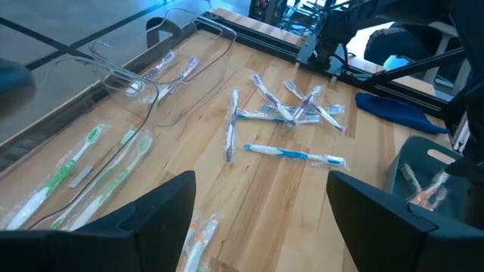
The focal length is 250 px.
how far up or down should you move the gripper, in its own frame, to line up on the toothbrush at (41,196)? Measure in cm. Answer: 12.5 down
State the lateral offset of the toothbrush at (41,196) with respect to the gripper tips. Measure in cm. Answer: 27.7 left
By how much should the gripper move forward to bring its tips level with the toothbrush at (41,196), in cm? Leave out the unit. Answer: 17.6
